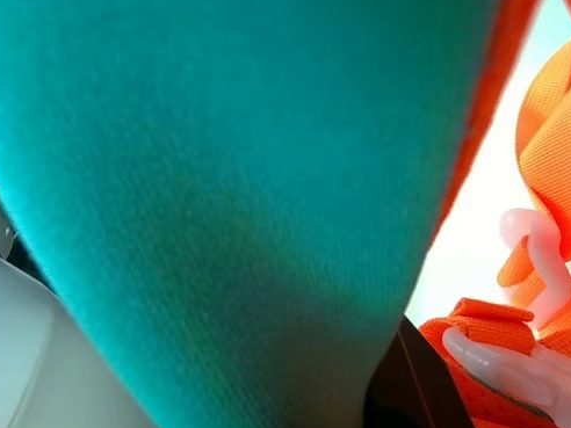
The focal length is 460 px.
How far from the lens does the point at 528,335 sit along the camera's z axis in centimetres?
11.4

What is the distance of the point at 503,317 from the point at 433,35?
0.294ft

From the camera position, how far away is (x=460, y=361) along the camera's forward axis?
10.4 centimetres

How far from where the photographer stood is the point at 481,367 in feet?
0.329

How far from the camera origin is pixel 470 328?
0.114 m

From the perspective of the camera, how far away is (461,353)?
0.104 m

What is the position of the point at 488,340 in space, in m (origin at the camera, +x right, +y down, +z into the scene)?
(0.049, 0.031, 0.111)

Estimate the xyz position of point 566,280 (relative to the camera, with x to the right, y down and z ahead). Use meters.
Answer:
(0.085, 0.020, 0.140)

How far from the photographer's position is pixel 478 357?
101 mm

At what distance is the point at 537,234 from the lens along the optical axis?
143mm

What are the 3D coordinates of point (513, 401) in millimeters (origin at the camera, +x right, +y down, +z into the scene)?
(48, 40, 97)

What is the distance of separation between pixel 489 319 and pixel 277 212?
9.1 cm

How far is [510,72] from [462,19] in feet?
0.044

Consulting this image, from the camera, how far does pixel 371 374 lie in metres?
0.062

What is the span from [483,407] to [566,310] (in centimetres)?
6.0

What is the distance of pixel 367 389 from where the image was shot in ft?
0.203
